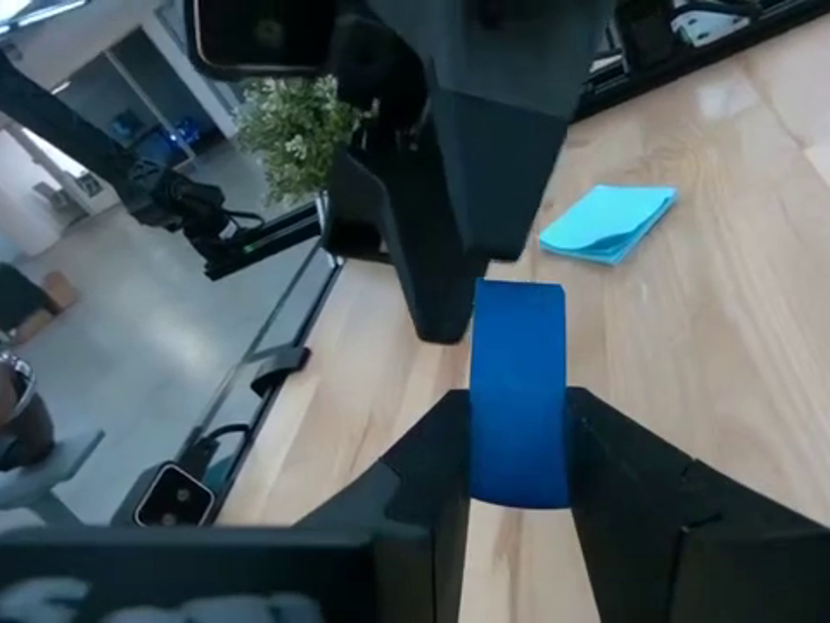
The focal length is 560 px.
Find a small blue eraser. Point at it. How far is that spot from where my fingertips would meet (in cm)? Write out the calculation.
Where the fingertips would meet: at (513, 410), depth ≈ 10.9 cm
Small blue eraser: at (519, 372), depth ≈ 11.2 cm
Forward = object depth - fingertip depth = 11.2 - 10.9 = 0.3 cm
Right of the fingertips ≈ 0.2 cm
Down from the fingertips ≈ -0.7 cm
Straight-line distance = √(forward² + right² + down²) = √(0.3² + 0.2² + (-0.7)²) = 0.8 cm
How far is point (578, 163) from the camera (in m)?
0.51
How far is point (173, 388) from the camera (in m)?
2.56
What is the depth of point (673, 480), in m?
0.07
